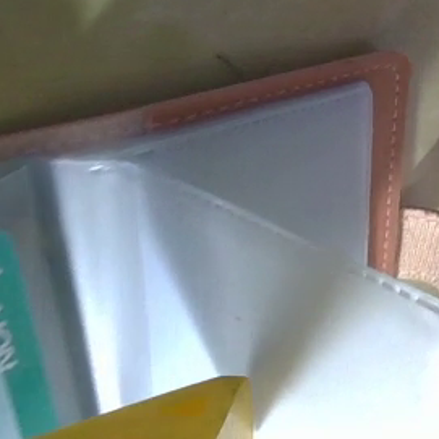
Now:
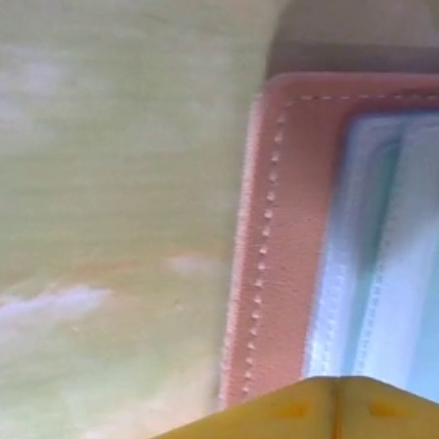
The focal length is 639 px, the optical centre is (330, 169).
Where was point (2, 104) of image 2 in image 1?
out of view
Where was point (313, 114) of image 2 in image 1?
out of view
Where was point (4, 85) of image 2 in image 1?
out of view
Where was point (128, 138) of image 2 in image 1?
out of view
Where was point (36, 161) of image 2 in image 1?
out of view
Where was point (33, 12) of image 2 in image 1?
out of view
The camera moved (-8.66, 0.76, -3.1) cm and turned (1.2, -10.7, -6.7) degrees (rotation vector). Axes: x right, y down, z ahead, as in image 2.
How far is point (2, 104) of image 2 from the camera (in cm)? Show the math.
Match in image 1: out of view, so can't triangulate
Depth by eye ≈ 7.2 cm
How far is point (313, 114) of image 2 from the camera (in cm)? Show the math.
Match in image 1: out of view, so can't triangulate
Depth by eye ≈ 9.1 cm
